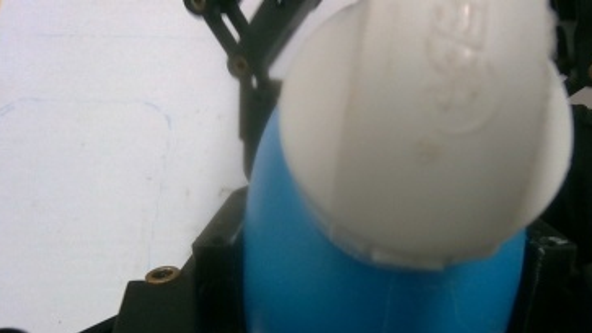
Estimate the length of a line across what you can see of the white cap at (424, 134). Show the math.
True size ≈ 5.1 cm
Opposite edges: (281, 134), (569, 134)
Size in the image = 569 - 281 = 288 px
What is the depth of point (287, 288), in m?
0.07
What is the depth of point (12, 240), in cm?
30.9
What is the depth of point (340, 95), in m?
0.06
